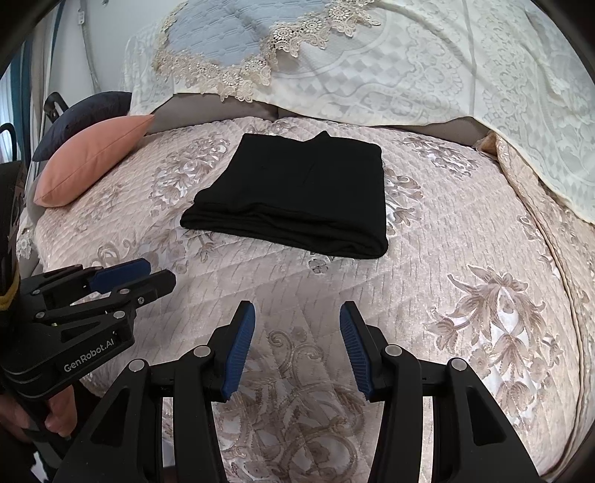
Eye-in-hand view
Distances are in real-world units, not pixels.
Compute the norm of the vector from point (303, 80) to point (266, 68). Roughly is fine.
Roughly 11 centimeters.
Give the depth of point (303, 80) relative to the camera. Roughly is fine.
Roughly 42 centimeters.
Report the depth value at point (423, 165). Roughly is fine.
Roughly 30 centimeters.
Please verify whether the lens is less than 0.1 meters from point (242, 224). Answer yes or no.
No.
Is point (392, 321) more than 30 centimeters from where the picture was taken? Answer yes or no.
No.
